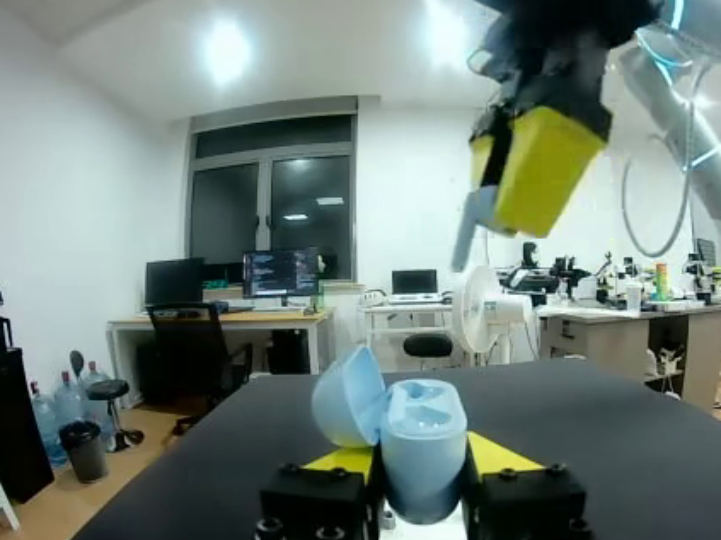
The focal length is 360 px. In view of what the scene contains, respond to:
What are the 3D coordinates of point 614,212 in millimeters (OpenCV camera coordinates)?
(2072, -536, 2411)

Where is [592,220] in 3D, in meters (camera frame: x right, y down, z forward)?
(1.831, -0.439, 2.427)

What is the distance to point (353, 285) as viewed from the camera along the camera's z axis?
2670mm

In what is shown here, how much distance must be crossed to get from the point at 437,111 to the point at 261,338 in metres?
2.243

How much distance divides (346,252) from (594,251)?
2.003 metres

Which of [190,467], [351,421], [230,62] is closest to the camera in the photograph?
[351,421]

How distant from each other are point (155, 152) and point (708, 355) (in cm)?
425.4

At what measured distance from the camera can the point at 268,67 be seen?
231.9 cm

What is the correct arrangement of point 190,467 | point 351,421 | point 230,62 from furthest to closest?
1. point 230,62
2. point 190,467
3. point 351,421

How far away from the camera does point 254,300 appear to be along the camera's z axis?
240.7cm

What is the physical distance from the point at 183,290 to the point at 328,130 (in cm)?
176.2

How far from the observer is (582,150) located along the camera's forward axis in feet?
0.293

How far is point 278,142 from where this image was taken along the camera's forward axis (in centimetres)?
300.6

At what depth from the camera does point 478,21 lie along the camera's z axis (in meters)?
1.784

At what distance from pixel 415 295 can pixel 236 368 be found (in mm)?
1325

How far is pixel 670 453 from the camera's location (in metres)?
0.215

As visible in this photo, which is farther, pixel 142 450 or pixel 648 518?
pixel 142 450

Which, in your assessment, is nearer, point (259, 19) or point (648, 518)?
point (648, 518)

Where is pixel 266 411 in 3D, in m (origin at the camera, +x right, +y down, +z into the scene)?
(-0.143, 0.201, 0.483)

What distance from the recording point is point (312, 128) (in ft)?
9.786

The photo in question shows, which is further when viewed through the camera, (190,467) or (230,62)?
(230,62)

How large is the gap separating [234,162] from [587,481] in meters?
3.326

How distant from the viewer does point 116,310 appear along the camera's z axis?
220.0 centimetres
